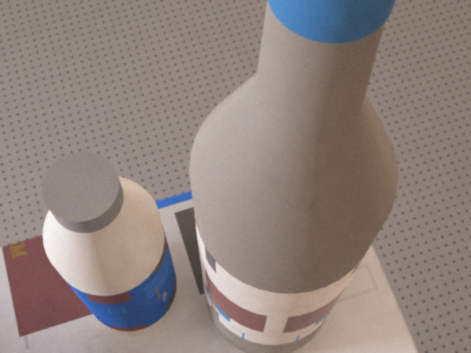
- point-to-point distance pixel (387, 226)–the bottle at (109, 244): 1.196 meters
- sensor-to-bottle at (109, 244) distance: 0.285 meters
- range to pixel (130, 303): 0.337 meters
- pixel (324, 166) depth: 0.201 meters
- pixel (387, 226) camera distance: 1.420 meters
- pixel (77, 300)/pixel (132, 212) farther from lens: pixel (77, 300)
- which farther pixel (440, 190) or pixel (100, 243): pixel (440, 190)
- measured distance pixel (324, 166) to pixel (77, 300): 0.258 meters
